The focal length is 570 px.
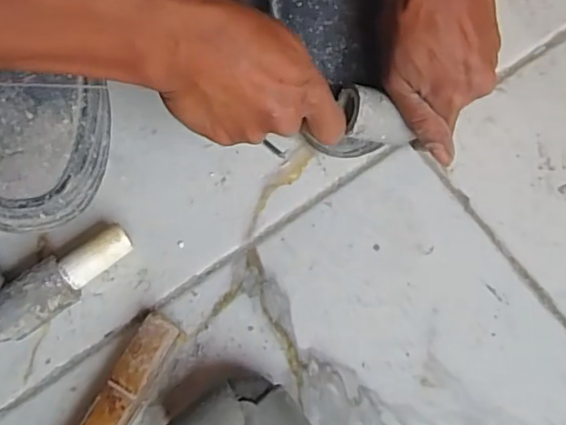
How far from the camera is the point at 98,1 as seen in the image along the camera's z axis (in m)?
0.247

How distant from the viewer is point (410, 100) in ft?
1.101

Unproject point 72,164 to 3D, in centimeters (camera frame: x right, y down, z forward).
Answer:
(-13.2, -3.1, 35.3)

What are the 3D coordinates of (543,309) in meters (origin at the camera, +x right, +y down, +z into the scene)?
(0.162, 0.059, 0.365)

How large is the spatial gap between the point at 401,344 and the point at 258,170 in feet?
0.477

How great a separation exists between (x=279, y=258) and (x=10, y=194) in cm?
17.2

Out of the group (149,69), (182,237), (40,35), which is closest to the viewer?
(40,35)

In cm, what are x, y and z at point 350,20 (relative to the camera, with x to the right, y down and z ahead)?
(4.6, -13.0, 37.3)

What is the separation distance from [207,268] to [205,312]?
0.093ft

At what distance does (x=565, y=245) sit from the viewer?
375 mm

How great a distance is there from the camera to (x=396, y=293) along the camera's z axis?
0.372 metres

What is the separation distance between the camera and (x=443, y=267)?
1.230ft

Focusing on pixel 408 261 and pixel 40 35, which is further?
pixel 408 261

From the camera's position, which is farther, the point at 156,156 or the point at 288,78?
the point at 156,156

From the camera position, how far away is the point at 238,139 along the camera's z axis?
317 mm

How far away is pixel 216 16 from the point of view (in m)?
0.273

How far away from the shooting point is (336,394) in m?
0.355

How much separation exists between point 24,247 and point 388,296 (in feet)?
0.795

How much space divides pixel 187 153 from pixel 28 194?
108 mm

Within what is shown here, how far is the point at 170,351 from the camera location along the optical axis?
0.355 metres

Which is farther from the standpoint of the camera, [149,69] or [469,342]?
[469,342]

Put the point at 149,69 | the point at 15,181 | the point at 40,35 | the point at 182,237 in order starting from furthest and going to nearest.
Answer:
the point at 182,237 > the point at 15,181 > the point at 149,69 > the point at 40,35

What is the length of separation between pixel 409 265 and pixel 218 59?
0.607 feet
